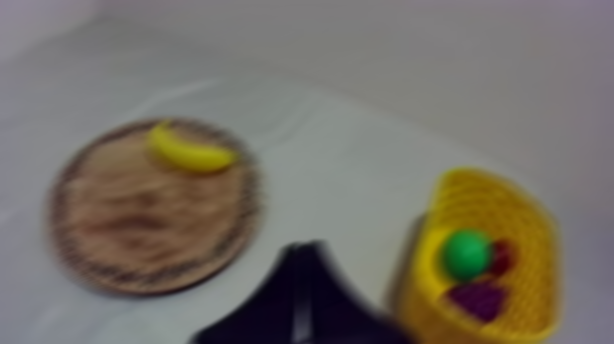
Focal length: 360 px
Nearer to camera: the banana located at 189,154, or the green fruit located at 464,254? the green fruit
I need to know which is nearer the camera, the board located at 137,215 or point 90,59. the board located at 137,215
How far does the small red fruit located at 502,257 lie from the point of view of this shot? approx. 41 cm
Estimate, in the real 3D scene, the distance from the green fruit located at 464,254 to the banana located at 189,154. approx. 37 cm
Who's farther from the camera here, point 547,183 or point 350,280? point 547,183
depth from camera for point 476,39 approx. 52 cm
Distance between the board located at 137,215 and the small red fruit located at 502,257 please approx. 47 cm
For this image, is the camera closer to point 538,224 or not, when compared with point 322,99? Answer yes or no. yes
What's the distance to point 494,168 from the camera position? approx. 61 cm
